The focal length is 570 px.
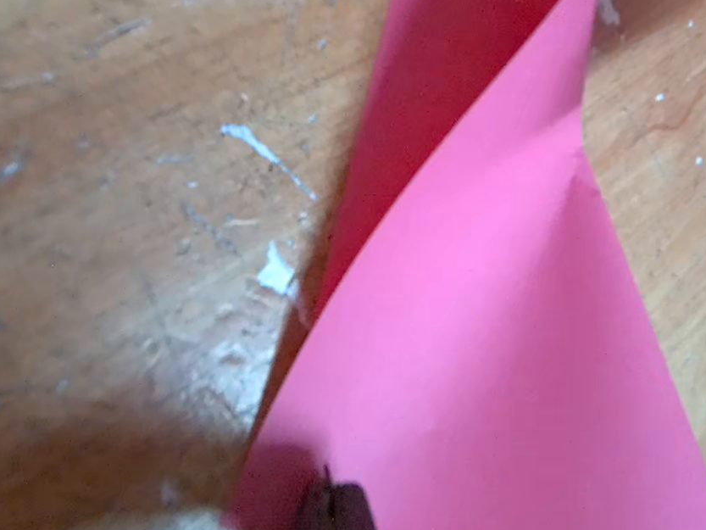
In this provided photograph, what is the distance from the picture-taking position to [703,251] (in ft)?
0.573

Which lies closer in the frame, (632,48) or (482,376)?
(482,376)

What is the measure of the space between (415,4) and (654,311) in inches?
4.28

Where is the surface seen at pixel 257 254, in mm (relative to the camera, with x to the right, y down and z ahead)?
(-15, -2, 87)

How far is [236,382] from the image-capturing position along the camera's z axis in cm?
8.8

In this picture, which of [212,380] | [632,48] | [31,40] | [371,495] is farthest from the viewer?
[632,48]

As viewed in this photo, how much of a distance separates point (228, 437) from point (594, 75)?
0.360 feet

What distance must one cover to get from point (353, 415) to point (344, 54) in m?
0.058

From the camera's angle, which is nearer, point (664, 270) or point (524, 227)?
point (524, 227)

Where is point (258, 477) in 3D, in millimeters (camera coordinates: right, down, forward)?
(-15, 30, 93)

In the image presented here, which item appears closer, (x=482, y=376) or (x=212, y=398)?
(x=212, y=398)

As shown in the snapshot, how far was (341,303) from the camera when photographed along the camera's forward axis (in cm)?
9.8

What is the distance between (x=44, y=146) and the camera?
68mm

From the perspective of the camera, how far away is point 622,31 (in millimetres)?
138

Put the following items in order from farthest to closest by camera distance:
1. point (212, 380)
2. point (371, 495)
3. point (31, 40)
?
point (371, 495) > point (212, 380) > point (31, 40)

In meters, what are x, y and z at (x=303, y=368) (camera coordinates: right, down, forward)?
(-0.008, 0.015, 0.095)

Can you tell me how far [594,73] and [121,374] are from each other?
11.8 cm

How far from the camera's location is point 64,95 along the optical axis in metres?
0.068

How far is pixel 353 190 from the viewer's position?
9.6cm

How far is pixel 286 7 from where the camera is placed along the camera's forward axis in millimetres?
85

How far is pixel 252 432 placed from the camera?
9.1 cm

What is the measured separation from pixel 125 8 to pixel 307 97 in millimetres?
30

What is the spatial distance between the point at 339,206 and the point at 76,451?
5.0cm
